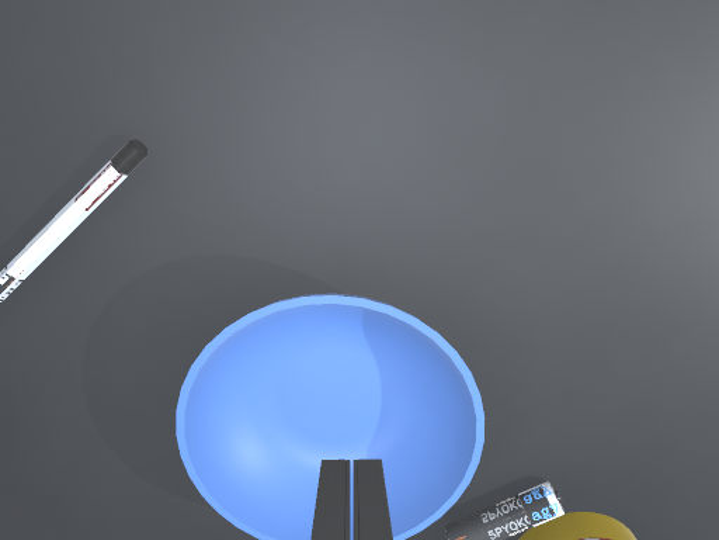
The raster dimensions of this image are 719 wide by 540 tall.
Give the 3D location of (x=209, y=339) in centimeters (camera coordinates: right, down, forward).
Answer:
(-5.9, 2.8, 22.9)

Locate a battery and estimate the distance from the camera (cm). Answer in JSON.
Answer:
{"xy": [509, 515], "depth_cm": 24.6}

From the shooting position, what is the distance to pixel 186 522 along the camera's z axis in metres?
0.262

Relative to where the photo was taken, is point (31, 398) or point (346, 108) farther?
point (31, 398)

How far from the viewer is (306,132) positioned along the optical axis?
0.660 ft

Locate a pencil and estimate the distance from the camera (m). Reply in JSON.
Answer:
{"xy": [72, 215], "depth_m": 0.204}

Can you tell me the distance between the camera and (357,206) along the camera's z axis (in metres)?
0.210

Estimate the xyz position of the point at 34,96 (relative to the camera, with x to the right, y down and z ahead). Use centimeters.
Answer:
(-11.1, -5.9, 19.7)

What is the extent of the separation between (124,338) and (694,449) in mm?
244

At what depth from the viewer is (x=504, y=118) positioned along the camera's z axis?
0.200 m

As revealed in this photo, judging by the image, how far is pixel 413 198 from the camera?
0.210 metres

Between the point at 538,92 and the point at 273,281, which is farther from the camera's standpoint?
the point at 273,281

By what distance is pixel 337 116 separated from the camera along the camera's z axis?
0.654ft

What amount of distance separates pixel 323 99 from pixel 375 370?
10.5 centimetres

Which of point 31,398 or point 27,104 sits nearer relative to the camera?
point 27,104

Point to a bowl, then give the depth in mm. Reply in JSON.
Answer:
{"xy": [327, 408], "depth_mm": 236}

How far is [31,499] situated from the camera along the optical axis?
0.844ft

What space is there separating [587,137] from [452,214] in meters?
0.053

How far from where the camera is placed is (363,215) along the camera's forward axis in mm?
212

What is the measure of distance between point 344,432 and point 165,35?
0.164 metres
